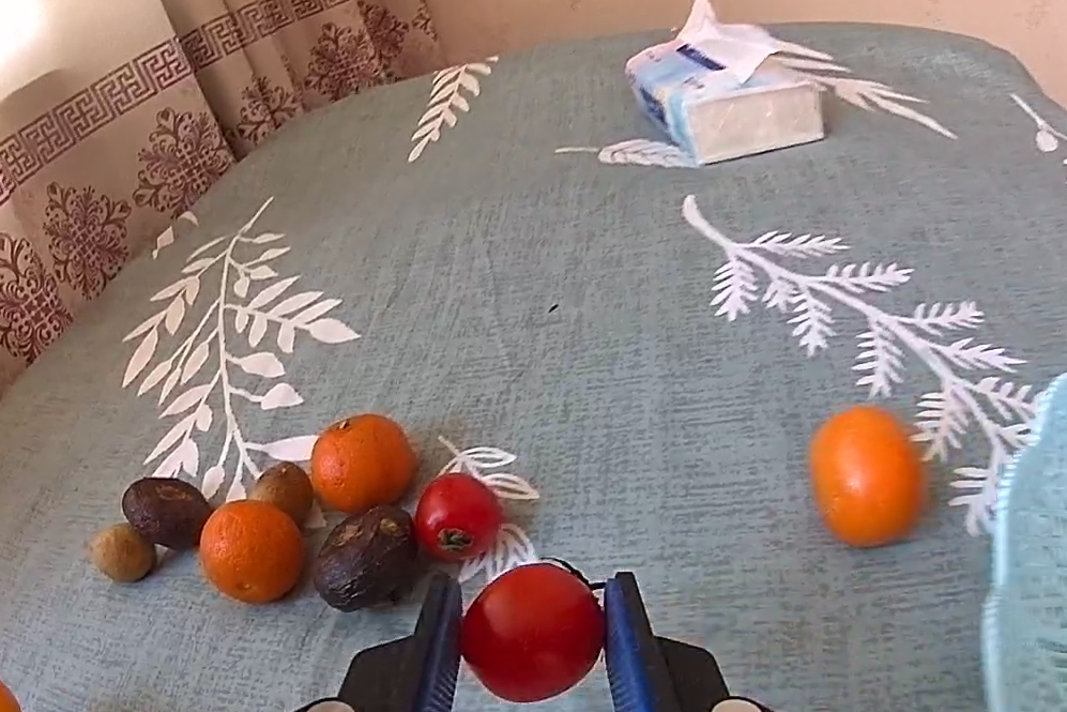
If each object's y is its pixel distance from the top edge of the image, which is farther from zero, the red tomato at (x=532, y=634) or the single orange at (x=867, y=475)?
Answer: The red tomato.
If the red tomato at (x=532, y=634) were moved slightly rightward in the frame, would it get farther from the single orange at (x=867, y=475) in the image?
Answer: No.
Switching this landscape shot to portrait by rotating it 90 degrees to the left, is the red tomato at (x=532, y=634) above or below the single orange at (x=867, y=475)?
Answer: Below.
